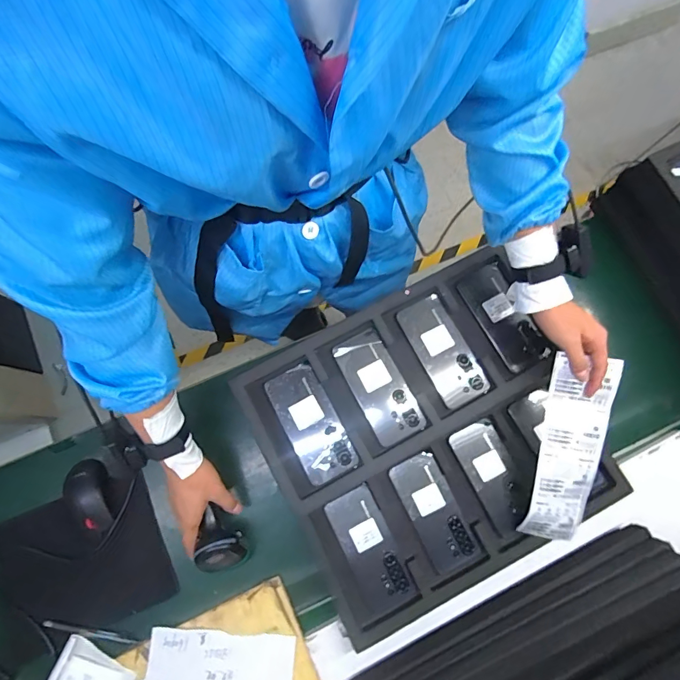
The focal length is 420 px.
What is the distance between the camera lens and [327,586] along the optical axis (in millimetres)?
626

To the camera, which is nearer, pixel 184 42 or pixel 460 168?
pixel 184 42

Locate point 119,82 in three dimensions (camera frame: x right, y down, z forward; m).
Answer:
(-0.119, -0.139, 0.225)

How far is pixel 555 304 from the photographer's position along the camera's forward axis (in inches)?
21.31

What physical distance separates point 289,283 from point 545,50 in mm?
358

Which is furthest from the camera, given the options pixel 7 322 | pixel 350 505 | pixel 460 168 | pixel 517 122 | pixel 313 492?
pixel 460 168

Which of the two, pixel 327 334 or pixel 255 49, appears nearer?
pixel 255 49

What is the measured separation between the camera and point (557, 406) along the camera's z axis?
0.588 metres

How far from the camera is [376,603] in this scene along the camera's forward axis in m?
0.607

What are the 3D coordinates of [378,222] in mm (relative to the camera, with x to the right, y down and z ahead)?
(52, -157, 555)

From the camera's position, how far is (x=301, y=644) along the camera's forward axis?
620 mm

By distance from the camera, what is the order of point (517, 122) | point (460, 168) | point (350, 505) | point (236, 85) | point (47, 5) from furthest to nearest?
point (460, 168) → point (350, 505) → point (517, 122) → point (236, 85) → point (47, 5)

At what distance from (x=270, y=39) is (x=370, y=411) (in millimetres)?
486

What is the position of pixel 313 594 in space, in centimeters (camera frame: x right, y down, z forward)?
(-4.0, 38.5, 63.0)

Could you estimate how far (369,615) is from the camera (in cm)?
60.4

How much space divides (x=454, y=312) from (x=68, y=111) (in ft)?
1.804

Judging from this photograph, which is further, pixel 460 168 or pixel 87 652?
pixel 460 168

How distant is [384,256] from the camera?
679 mm

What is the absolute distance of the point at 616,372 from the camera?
562 mm

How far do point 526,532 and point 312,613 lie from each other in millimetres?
344

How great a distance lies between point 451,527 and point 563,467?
0.614ft

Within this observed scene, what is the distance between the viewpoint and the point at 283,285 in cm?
55.9

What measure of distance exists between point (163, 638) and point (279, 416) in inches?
14.43
